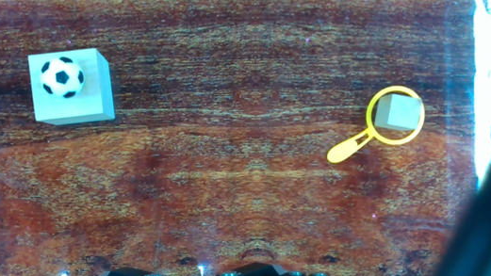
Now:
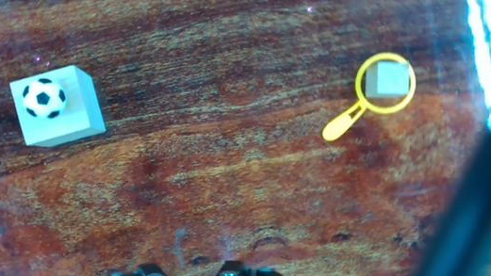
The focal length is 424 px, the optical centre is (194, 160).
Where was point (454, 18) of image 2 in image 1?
[469, 61]
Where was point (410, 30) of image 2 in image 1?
[426, 67]
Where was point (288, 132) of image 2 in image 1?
[295, 148]
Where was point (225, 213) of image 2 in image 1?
[220, 218]
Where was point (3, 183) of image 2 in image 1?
[2, 154]
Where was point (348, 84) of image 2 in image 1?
[359, 110]
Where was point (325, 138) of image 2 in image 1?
[329, 159]
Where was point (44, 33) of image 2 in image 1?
[67, 11]
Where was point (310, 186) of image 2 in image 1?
[307, 205]
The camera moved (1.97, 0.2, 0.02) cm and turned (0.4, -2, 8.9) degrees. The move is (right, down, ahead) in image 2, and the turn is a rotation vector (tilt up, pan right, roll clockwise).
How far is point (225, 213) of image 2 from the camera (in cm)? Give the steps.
In image 1: (220, 218)
Lens distortion: small
Without the rotation = (220, 218) rotated by (-0.4, 2, -8.9) degrees = (244, 215)
Parallax in x = 244 - 225 = 19 px
Pixels from centre = 244 - 194 = 50 px
Depth = (focal length × move right - pixels from centre × move ahead) / parallax = (424 × 1.97 - 50 × 0.02) / 19 = (835.28 - 1) / 19 = 834.28 / 19 = 43.9 cm
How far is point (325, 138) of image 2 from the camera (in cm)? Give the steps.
In image 1: (329, 159)
Lens distortion: small
Without the rotation = (329, 159) rotated by (-0.4, 2, -8.9) degrees = (344, 140)
Parallax in x = 344 - 325 = 19 px
Pixels from centre = 344 - 194 = 150 px
Depth = (focal length × move right - pixels from centre × move ahead) / parallax = (424 × 1.97 - 150 × 0.02) / 19 = (835.28 - 3) / 19 = 832.28 / 19 = 43.8 cm
